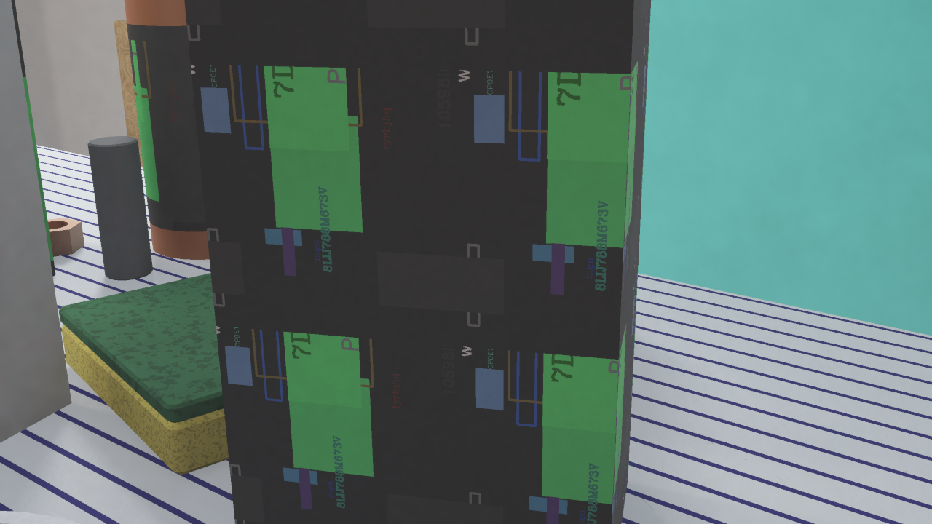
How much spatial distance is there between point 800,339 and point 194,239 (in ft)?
0.972

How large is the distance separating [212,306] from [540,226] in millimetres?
201

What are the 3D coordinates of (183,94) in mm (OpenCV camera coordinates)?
(-138, -82, 479)

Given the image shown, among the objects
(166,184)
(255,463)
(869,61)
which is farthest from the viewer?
(869,61)

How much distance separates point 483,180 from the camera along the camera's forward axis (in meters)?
0.209

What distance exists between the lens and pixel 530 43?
0.198 meters

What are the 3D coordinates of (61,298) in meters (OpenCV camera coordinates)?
(-0.186, 0.017, 0.454)

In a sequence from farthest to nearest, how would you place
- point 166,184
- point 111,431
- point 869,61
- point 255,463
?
point 869,61 > point 166,184 > point 111,431 > point 255,463

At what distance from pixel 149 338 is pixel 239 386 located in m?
0.119

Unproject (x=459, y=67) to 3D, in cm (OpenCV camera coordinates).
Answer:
(-0.1, -4.0, 20.3)

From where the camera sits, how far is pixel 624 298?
221mm

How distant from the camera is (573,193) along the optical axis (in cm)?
20.6

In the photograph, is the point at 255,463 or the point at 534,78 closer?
the point at 534,78

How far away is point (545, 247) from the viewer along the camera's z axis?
21.1 cm

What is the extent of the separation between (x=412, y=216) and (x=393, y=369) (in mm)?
38

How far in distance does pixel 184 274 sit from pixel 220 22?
29.3cm

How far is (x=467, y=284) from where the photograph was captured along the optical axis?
0.217 m

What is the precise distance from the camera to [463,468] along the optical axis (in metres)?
0.232

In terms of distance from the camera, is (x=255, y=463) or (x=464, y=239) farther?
(x=255, y=463)

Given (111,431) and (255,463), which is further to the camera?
(111,431)

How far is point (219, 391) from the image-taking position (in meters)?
0.304

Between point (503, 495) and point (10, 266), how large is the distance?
187 millimetres

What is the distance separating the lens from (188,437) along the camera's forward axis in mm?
300
